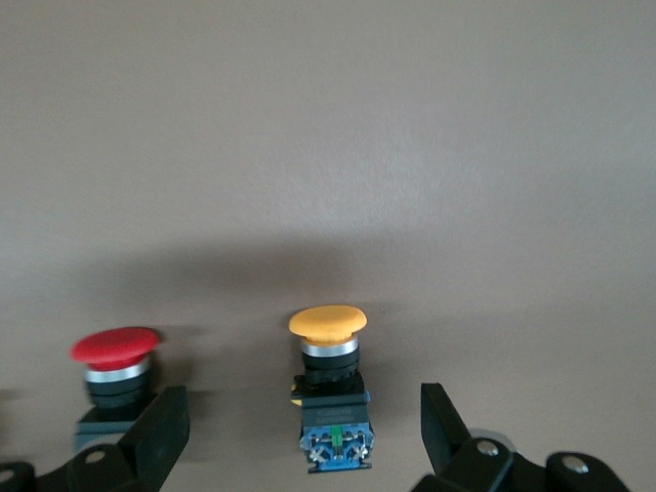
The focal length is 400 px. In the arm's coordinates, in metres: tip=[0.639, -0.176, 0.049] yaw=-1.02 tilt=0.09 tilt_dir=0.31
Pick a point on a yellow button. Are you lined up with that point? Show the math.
Yellow button: pixel (324, 323)
Where the gripper would land: (307, 360)
Offset right in the picture ≈ 0.010 m
Offset up in the picture ≈ 0.020 m
Picture right, in the arm's axes = (cos(yaw), sin(yaw)) = (cos(-1.02), sin(-1.02)) = (0.523, -0.852)
Picture up, in the arm's axes = (-sin(yaw), cos(yaw)) = (0.852, 0.523)
Move = offset right · picture right + offset up · picture up = 0.010 · (0.523, -0.852) + 0.020 · (0.852, 0.523) = (0.022, 0.002) m
Target = tip + move = (0.639, -0.176) + (0.022, 0.002) = (0.661, -0.174) m
Length of the move = √(0.022² + 0.002²) = 0.022 m
Lined up (within 0.02 m)? 0.022 ≥ 0.02, so no
